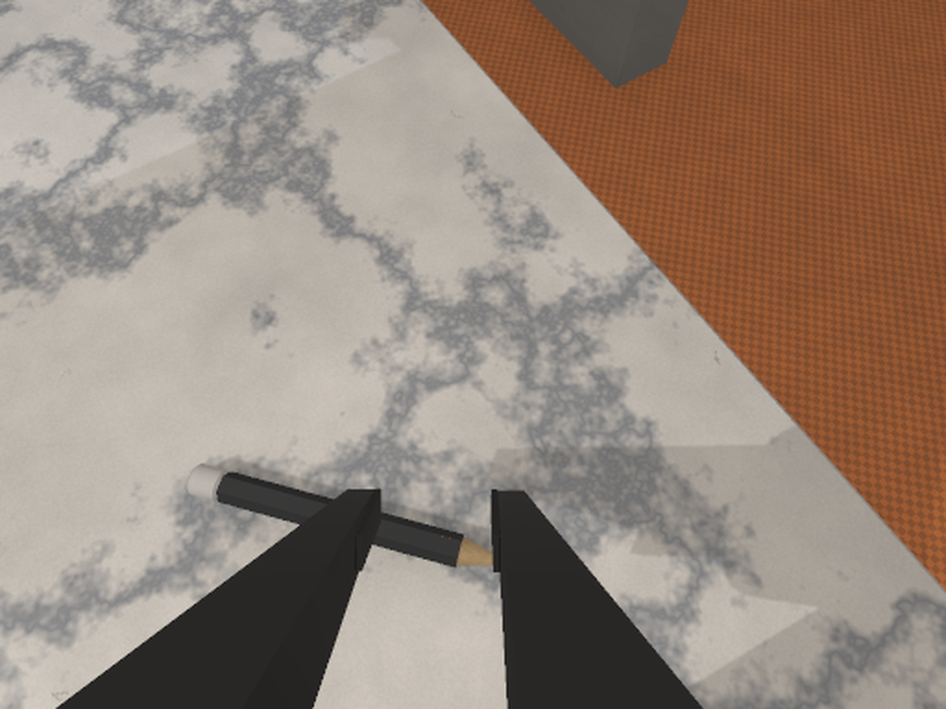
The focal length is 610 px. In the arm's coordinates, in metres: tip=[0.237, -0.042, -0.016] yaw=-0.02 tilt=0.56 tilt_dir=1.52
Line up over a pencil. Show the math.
Pencil: at (305, 503)
Going straight down, the gripper lands at: (441, 524)
Gap right in the picture ~ -0.038 m
Gap up in the picture ~ 0.004 m
Picture right, in the arm's axes = (cos(yaw), sin(yaw)) = (cos(-0.02), sin(-0.02)) = (1.000, -0.020)
Picture up, in the arm's axes = (-sin(yaw), cos(yaw)) = (0.020, 1.000)
Move = gap right * picture right + gap up * picture up = -0.038 * (1.000, -0.020) + 0.004 * (0.020, 1.000) = (-0.038, 0.005) m
Goal = tip + move = (0.237, -0.042) + (-0.038, 0.005) = (0.199, -0.037) m
Distance to move = sqrt((-0.038)**2 + 0.005**2) = 0.038 m
Already lined up (within 0.02 m)? 0.038 >= 0.02, so no
